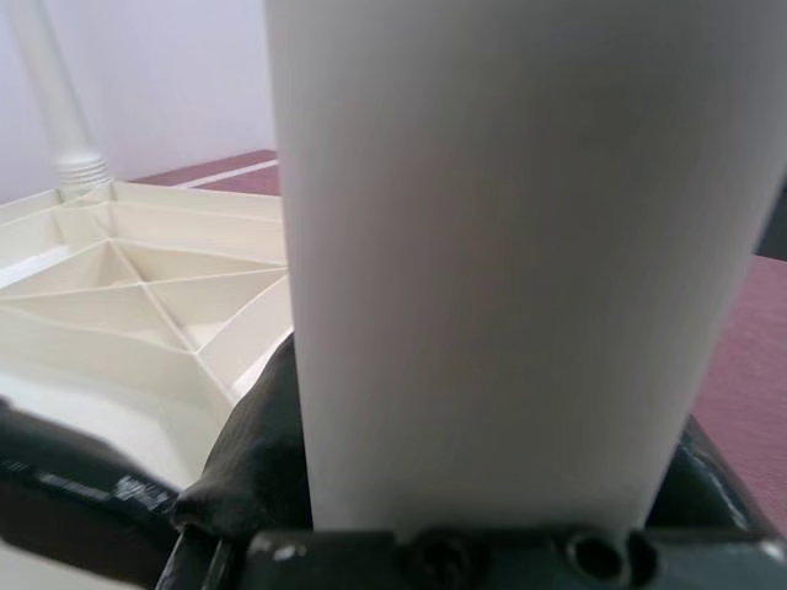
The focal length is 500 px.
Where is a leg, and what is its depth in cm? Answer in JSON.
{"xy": [493, 245], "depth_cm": 5.0}
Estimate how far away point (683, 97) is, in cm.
4.4
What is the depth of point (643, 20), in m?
0.042
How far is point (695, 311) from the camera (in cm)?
5.5
